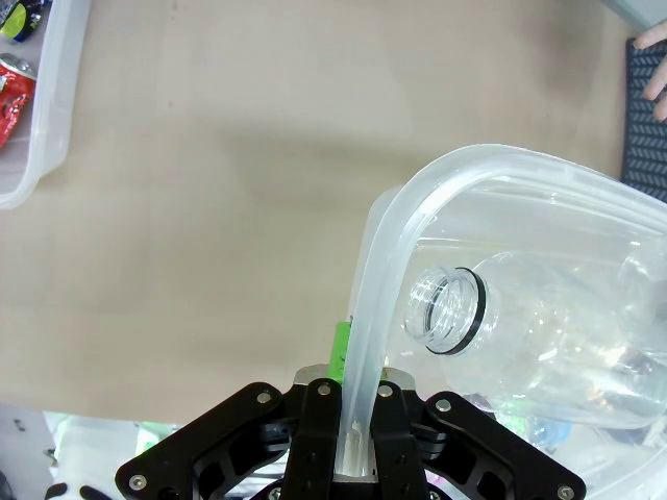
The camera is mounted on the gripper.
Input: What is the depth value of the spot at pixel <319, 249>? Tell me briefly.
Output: The camera sees the spot at pixel <319, 249> at a depth of 0.359 m.
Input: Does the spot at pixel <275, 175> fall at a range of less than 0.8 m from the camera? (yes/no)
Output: yes
